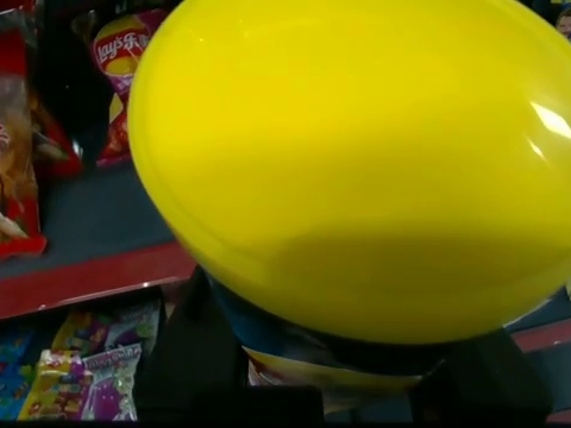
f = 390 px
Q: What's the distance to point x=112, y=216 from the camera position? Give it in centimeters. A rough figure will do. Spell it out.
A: forty-two centimetres
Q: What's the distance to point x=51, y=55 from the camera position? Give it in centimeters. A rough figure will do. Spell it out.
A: fifty-three centimetres
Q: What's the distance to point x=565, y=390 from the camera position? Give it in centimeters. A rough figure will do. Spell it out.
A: ninety-seven centimetres
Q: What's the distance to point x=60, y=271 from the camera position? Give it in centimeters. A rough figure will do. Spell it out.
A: thirty-seven centimetres
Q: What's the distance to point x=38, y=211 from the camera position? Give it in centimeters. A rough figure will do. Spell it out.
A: forty-four centimetres
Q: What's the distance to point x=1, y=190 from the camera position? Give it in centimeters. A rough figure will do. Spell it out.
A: thirty-nine centimetres
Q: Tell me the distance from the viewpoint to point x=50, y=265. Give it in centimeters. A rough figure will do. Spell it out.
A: thirty-seven centimetres
